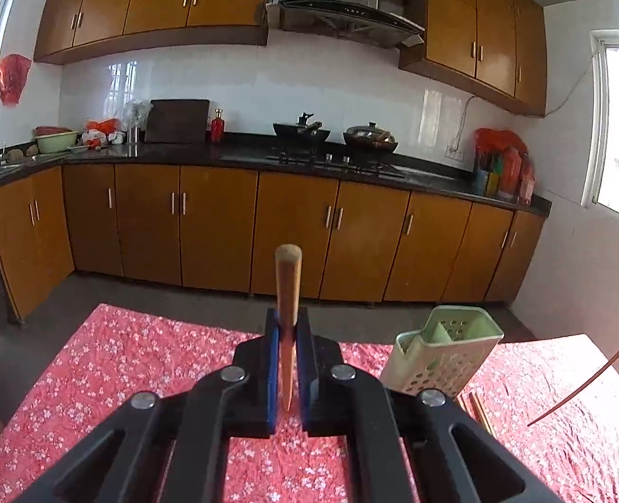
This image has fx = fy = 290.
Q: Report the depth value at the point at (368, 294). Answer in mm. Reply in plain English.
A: The point at (368, 294) appears at a camera distance of 1657 mm.
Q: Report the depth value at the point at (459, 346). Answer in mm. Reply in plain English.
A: The point at (459, 346) appears at a camera distance of 284 mm.
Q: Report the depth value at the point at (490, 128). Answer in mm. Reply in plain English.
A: The point at (490, 128) appears at a camera distance of 1828 mm.
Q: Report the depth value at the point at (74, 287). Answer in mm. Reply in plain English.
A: The point at (74, 287) appears at a camera distance of 1277 mm.
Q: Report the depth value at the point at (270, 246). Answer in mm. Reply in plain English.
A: The point at (270, 246) appears at a camera distance of 1464 mm.
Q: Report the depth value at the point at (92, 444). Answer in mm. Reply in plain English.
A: The point at (92, 444) appears at a camera distance of 42 mm.
